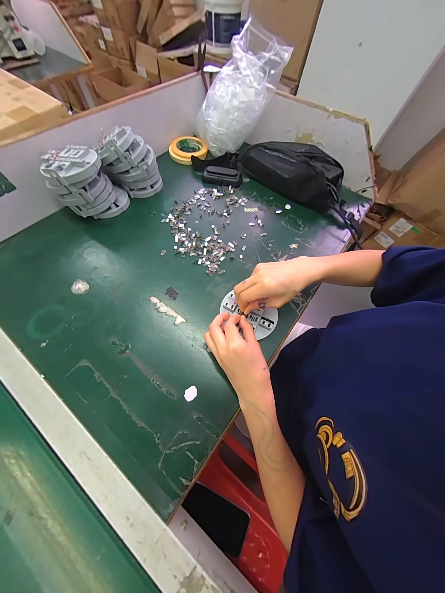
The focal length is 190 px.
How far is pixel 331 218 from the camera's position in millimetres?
488

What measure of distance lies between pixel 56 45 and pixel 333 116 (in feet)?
4.180

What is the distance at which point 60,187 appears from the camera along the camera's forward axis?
357mm

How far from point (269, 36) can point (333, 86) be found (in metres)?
0.971

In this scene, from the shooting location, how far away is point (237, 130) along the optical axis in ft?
1.675

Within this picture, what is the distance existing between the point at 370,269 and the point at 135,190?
21.36 inches

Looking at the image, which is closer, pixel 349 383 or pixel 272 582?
pixel 349 383

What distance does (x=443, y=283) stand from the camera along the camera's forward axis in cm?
23.2

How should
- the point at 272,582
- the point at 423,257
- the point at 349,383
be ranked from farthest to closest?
the point at 272,582
the point at 423,257
the point at 349,383

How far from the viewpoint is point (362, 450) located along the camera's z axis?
0.172 meters

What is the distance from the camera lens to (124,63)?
159.3 centimetres

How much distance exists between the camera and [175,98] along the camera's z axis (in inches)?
19.80

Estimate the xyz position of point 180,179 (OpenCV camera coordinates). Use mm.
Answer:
(-118, -329, 528)

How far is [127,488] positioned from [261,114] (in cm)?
79.2

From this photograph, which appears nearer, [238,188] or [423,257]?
[423,257]

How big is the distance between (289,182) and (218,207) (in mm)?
185

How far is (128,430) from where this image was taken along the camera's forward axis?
0.865ft

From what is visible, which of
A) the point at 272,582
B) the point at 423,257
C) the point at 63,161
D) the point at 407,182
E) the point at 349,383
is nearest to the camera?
the point at 349,383

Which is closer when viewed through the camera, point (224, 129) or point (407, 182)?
point (224, 129)

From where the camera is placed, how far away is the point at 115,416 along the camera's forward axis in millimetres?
270

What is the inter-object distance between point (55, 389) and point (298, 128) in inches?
30.70

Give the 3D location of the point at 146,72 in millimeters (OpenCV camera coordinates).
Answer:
(-620, -1827, 1532)

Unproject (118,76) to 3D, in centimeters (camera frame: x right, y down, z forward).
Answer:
(-87.2, -185.6, 158.5)
